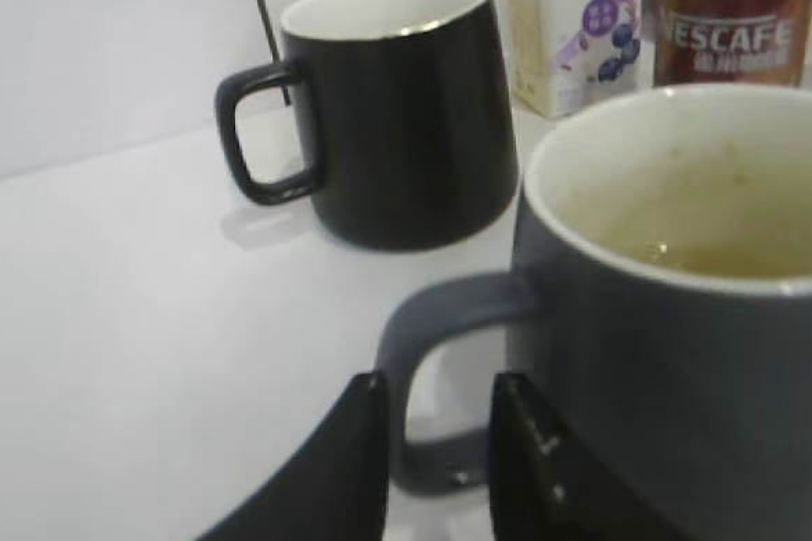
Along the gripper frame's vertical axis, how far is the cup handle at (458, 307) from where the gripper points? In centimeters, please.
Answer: 1.3 cm up.
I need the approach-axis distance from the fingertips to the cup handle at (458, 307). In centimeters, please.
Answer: Approx. 1.7 cm.
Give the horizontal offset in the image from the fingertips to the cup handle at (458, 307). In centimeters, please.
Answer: 0.4 cm right.
